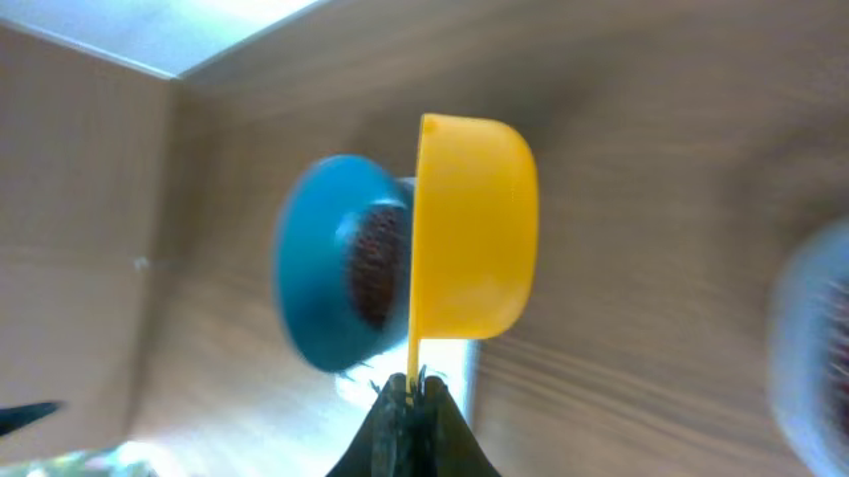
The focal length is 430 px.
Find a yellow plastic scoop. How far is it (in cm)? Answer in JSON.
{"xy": [475, 212], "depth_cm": 10.2}
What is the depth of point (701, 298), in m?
0.255
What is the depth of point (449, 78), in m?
0.410
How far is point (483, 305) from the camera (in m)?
0.105
